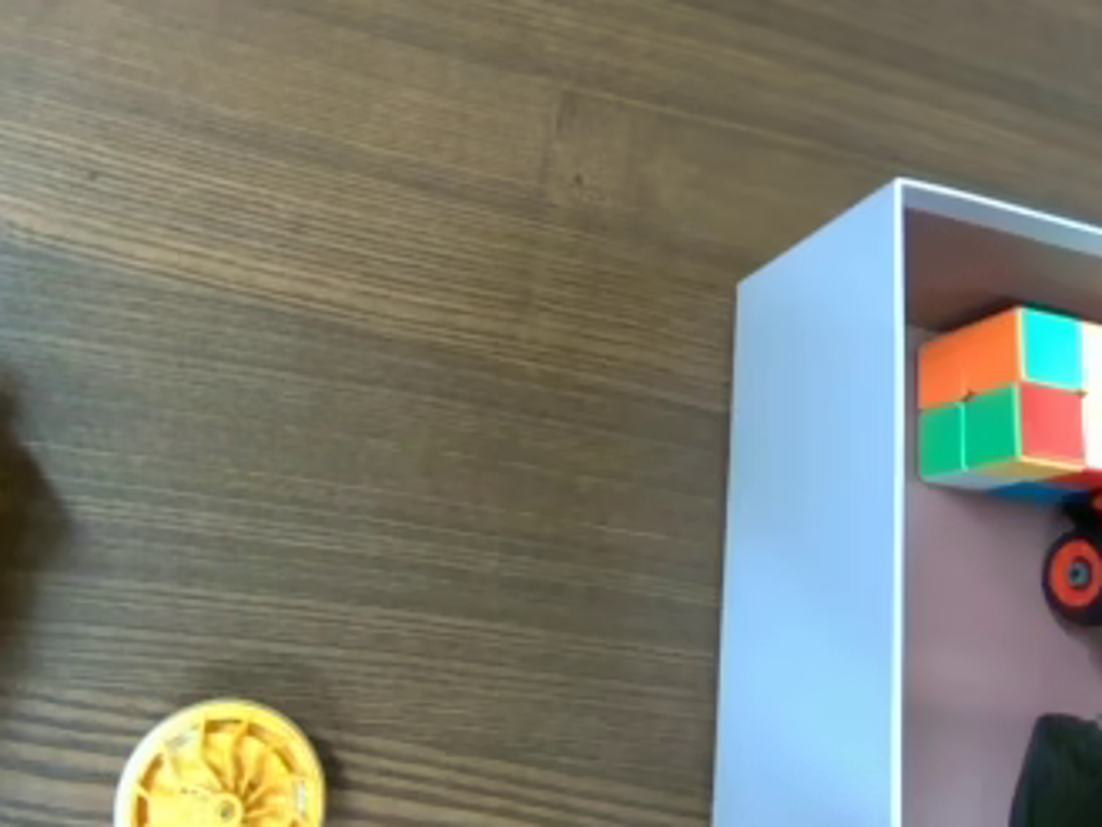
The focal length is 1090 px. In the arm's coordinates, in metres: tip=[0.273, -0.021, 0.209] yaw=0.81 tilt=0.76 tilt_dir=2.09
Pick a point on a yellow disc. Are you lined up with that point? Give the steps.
Yellow disc: at (219, 801)
Where the gripper would land if lowered straight down: (282, 707)
Gap right in the image ≈ -0.016 m
Gap up in the image ≈ -0.022 m
Image right, in the arm's axes = (cos(yaw), sin(yaw)) = (cos(0.81), sin(0.81)) = (0.689, 0.724)
Image up, in the arm's axes = (-sin(yaw), cos(yaw)) = (-0.724, 0.689)
Move = gap right × image right + gap up × image up = -0.016 × (0.689, 0.724) + (-0.022) × (-0.724, 0.689) = (0.005, -0.027) m
Target = tip + move = (0.273, -0.021) + (0.005, -0.027) = (0.278, -0.048) m
Distance to move = √(0.005² + (-0.027)²) = 0.027 m
Lined up (within 0.02 m)? 0.027 ≥ 0.02, so no
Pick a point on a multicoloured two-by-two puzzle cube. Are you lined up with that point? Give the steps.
Multicoloured two-by-two puzzle cube: at (1029, 396)
Where the gripper would land if lowered straight down: (282, 707)
Gap right in the image ≈ 0.217 m
Gap up in the image ≈ 0.094 m
Image right, in the arm's axes = (cos(yaw), sin(yaw)) = (cos(0.81), sin(0.81)) = (0.689, 0.724)
Image up, in the arm's axes = (-sin(yaw), cos(yaw)) = (-0.724, 0.689)
Move = gap right × image right + gap up × image up = 0.217 × (0.689, 0.724) + 0.094 × (-0.724, 0.689) = (0.081, 0.222) m
Target = tip + move = (0.273, -0.021) + (0.081, 0.222) = (0.354, 0.201) m
Distance to move = √(0.081² + 0.222²) = 0.236 m
Lined up (within 0.02 m)? 0.236 ≥ 0.02, so no
